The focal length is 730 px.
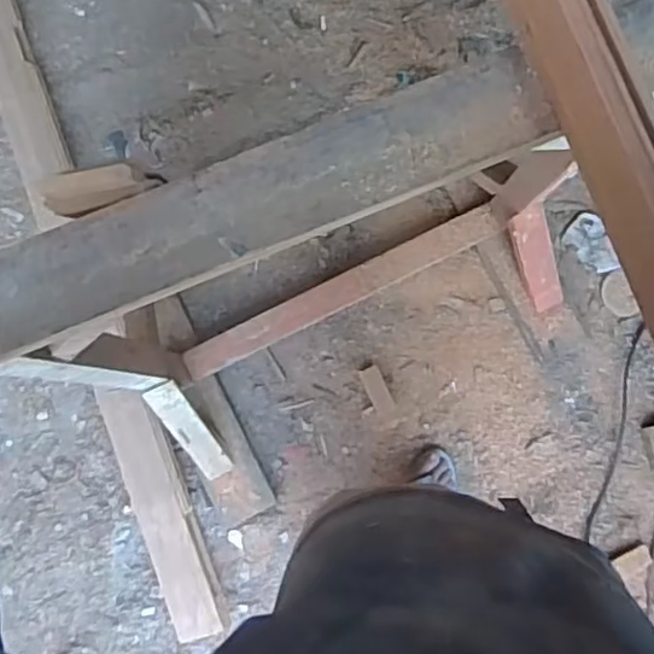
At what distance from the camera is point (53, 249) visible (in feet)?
2.077

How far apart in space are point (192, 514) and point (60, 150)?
0.768 m

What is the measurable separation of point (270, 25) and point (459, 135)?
1.055 meters

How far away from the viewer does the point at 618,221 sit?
0.570 metres

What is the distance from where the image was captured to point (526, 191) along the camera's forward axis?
1.244 m

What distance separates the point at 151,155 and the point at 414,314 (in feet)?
2.081

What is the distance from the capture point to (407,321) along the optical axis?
1.463 metres

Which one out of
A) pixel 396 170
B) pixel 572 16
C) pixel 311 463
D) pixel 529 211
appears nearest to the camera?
pixel 572 16

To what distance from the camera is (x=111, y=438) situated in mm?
1453

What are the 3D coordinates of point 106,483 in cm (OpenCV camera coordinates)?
(-42.7, 30.1, 147.0)

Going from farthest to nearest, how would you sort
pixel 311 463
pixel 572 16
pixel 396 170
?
pixel 311 463 > pixel 396 170 > pixel 572 16

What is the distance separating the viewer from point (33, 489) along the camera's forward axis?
149.4cm

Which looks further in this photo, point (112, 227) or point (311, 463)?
point (311, 463)

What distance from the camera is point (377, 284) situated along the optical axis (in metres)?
1.441

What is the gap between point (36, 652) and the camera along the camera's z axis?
1.454m

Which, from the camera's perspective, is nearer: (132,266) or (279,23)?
(132,266)

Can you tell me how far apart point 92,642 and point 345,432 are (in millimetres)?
625

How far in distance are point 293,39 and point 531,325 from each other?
30.47 inches

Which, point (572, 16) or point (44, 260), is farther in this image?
point (44, 260)

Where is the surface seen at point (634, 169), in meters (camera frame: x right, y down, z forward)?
(0.223, -0.114, 0.516)

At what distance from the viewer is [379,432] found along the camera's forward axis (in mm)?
1455

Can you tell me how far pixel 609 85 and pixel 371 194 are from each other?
8.16 inches

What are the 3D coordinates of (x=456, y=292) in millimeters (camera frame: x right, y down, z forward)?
(262, -71, 1461)
